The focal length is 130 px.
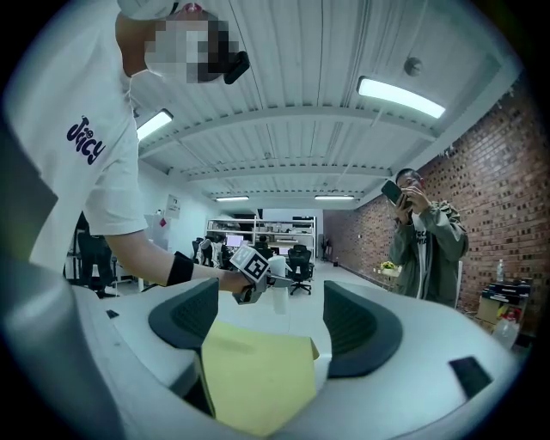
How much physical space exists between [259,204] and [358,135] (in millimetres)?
3483

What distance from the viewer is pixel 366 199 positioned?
345.1cm

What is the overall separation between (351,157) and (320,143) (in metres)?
0.789

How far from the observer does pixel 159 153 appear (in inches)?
82.98

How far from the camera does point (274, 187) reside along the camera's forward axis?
397.5 cm

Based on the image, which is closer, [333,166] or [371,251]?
[333,166]

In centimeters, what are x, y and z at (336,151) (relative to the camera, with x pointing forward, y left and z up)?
(217.6, -119.4, 124.7)

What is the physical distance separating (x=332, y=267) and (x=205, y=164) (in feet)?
18.632

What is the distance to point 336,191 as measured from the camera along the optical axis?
12.777 feet

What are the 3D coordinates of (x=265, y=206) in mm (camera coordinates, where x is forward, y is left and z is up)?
(4500, 284, 378)

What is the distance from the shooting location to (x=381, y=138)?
1609mm

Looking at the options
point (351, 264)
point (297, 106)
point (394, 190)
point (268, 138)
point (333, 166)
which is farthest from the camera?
point (351, 264)

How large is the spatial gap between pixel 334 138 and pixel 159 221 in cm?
358.2

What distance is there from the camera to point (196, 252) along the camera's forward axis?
325.2cm

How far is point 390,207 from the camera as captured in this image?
7.945 ft

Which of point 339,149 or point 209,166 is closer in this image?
point 339,149

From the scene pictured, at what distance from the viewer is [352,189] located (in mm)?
3634

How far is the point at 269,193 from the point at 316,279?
9.924 feet

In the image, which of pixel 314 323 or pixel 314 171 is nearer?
pixel 314 323

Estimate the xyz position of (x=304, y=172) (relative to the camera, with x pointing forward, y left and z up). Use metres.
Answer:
(2.722, -0.685, 0.989)

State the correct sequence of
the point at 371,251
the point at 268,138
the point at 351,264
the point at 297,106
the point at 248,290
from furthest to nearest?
the point at 351,264
the point at 371,251
the point at 268,138
the point at 297,106
the point at 248,290

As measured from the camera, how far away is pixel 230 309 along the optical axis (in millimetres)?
1692

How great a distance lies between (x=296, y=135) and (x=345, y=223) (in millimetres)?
4257
